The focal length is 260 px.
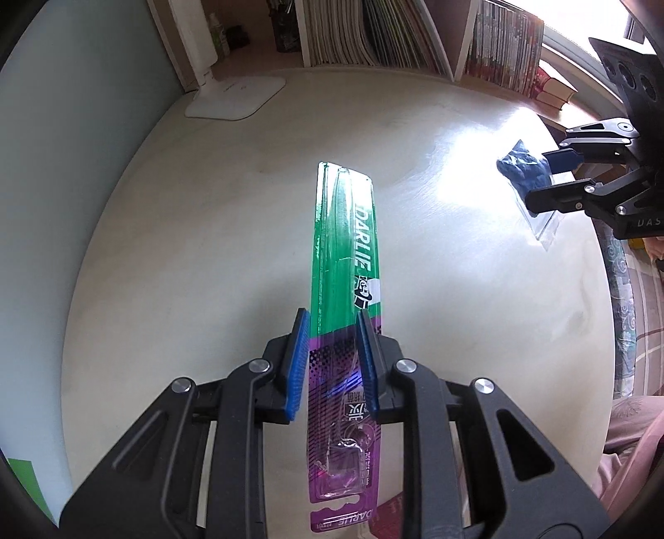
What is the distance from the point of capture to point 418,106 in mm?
283

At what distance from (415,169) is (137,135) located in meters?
0.42

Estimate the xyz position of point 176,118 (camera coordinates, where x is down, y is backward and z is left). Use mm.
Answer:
(-234, -316, 258)

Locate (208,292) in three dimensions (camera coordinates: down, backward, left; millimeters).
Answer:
(26, -193, 102)

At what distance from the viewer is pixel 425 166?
236 mm

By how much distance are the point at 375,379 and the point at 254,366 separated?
39mm

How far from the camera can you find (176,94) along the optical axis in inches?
13.71

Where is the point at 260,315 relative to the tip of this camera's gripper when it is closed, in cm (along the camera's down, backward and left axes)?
(0.6, -5.3, 5.3)

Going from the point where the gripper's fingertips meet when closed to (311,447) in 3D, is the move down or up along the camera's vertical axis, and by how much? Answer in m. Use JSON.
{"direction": "down", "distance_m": 0.053}

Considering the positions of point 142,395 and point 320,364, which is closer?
point 320,364

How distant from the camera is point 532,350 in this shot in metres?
0.16

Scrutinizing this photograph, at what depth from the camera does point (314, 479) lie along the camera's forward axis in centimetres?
8.9

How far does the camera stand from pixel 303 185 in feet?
0.76

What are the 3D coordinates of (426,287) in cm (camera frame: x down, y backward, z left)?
(2.1, -18.6, -7.2)

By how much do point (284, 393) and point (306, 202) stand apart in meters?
0.18

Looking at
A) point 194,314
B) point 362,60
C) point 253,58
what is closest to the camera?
point 194,314

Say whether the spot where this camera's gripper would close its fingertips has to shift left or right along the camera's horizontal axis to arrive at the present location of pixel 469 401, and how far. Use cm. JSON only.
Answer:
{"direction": "right", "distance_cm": 4.3}

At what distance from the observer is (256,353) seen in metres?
0.17

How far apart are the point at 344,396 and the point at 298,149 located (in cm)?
23.6

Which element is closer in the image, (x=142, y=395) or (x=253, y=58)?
(x=142, y=395)

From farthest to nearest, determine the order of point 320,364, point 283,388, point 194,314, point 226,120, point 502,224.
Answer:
point 226,120
point 502,224
point 194,314
point 320,364
point 283,388

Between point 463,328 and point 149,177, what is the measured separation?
386mm

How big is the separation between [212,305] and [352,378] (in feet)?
0.43

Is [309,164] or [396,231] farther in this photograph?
[309,164]

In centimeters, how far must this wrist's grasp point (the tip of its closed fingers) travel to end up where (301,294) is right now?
6.3

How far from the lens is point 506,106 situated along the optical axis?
295 mm

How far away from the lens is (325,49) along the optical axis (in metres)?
0.32
